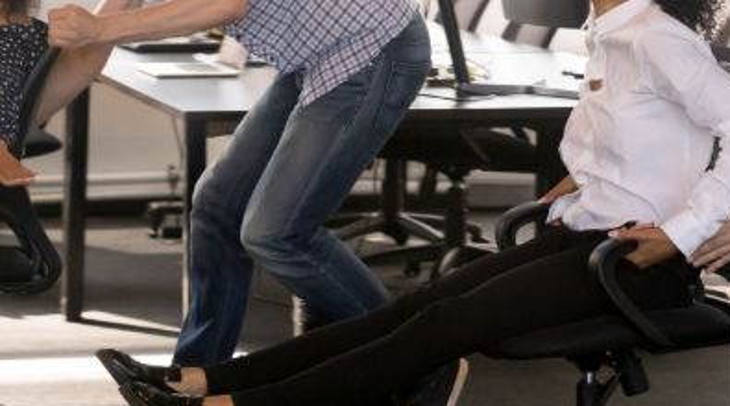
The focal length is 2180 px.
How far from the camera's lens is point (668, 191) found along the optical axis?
392 centimetres

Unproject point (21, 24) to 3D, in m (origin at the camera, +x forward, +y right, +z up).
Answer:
(4.35, -0.68, 0.35)

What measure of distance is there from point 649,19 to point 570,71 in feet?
7.50

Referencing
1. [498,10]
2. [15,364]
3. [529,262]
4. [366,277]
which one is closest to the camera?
[529,262]

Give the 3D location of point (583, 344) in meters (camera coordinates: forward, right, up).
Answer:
(3.82, 0.38, -0.25)

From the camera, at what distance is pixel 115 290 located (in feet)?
22.2

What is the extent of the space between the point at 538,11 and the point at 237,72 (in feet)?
3.47

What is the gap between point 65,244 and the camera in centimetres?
637

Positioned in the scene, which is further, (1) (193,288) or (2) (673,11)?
(1) (193,288)

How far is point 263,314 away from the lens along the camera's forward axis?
6.42 meters

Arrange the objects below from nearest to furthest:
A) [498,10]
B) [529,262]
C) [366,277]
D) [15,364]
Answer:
[529,262] < [366,277] < [15,364] < [498,10]

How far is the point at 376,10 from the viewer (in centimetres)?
452

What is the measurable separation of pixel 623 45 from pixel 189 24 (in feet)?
2.78

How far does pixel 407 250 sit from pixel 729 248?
3.18 m

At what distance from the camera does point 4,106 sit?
424 cm

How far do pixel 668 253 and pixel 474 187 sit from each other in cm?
472

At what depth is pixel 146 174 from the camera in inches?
327

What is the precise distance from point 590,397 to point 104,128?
4422mm

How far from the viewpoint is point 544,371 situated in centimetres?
564

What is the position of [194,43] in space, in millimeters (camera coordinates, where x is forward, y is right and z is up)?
(6661, -518, 488)

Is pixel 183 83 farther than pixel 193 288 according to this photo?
Yes

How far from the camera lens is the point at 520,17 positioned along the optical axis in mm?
5512

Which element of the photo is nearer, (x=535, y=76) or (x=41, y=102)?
(x=41, y=102)
